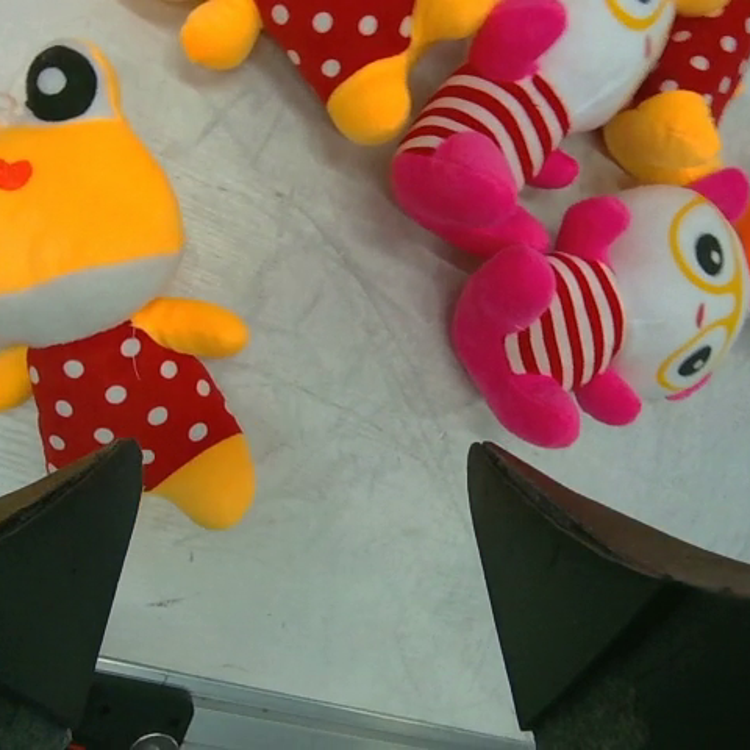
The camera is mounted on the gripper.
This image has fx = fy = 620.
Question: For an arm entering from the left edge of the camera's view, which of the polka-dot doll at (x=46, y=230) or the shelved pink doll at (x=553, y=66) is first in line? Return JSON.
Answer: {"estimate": "the polka-dot doll"}

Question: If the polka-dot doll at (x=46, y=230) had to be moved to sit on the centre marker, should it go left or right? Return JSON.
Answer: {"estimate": "right"}

